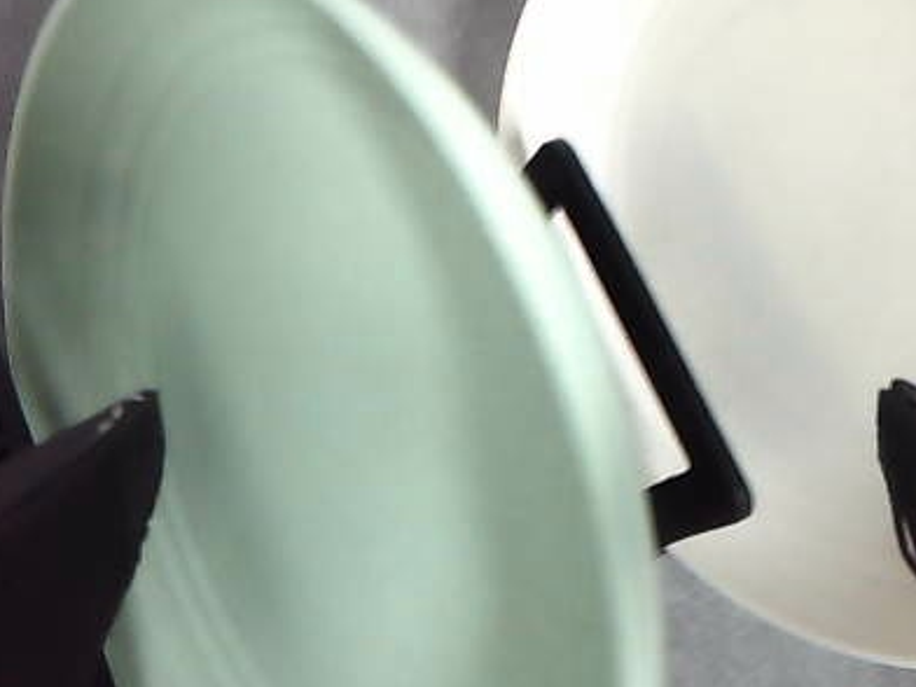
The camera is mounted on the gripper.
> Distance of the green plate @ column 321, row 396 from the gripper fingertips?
~8.3 centimetres
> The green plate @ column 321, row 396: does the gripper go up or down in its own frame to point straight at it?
down
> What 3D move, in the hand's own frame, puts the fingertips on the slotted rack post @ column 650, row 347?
right: 3.1 centimetres, down: 5.7 centimetres and forward: 13.5 centimetres
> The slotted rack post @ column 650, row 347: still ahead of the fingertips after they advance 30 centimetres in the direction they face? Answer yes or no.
no
